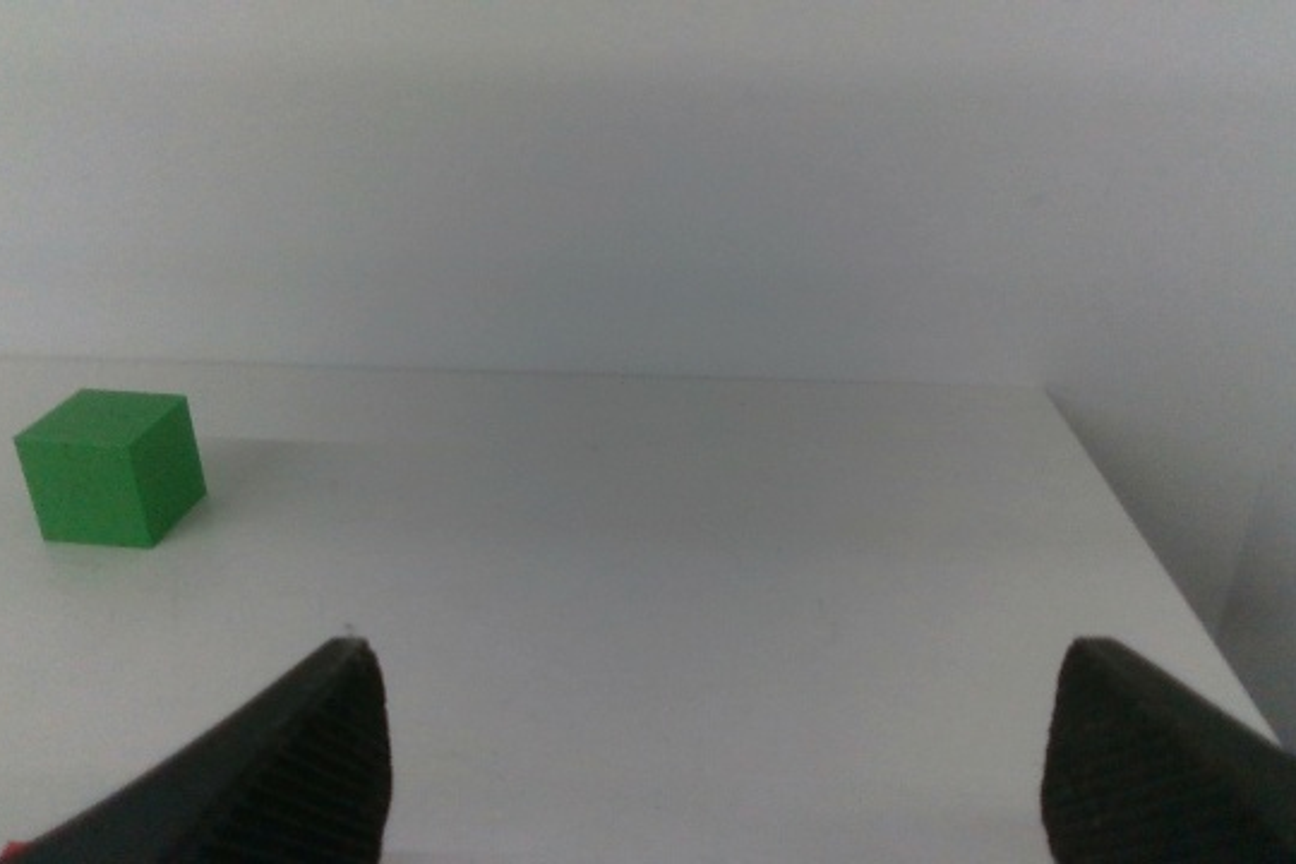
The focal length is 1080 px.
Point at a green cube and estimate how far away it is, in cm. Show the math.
Pixel: (111, 447)
Opposite edges: (110, 392), (110, 543)
Size in pixels = 543 - 392 = 151 px
Actual size ≈ 6.9 cm
Distance = focal length × actual size / size in pixels = 1080 × 6.9 / 151 = 49.4 cm
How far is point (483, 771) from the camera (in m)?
0.36
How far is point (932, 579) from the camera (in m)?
0.47
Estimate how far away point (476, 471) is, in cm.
53.1
